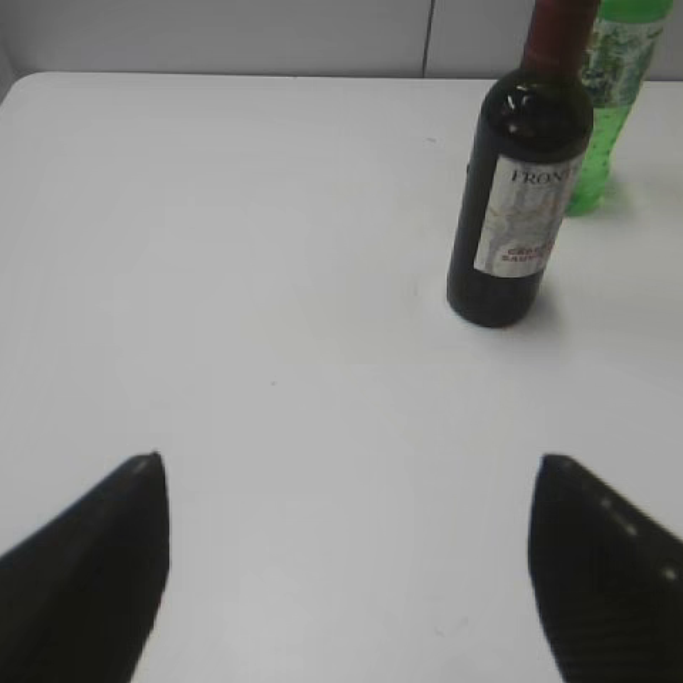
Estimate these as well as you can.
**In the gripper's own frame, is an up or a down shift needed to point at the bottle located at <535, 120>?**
You'd move up.

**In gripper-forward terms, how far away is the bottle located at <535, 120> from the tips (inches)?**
Estimated 10.3in.

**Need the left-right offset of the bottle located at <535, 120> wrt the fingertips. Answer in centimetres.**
I'd say 9.6cm right.

